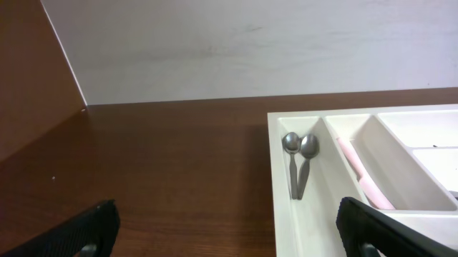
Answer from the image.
**how far forward along the approach axis is the spoon @ x=291, y=140 relative to the finger tips**
27.6 cm

**Could you work out how far sideways the hand needs to shift to line up with the spoon @ x=291, y=140?**
right by 10.5 cm

